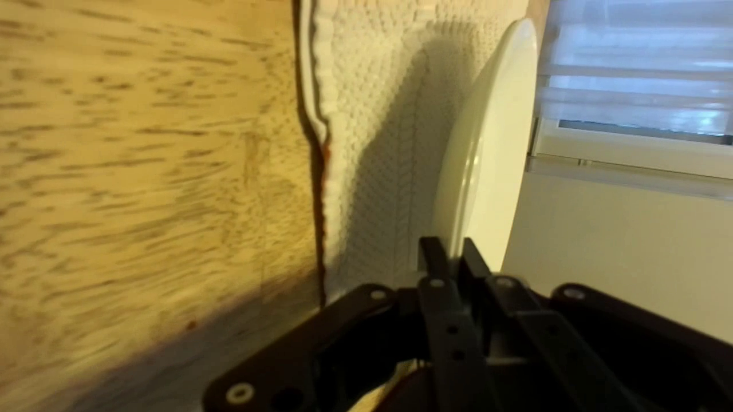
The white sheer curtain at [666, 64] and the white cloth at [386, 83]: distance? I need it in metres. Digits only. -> 2.025
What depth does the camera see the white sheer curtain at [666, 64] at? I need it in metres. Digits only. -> 1.713
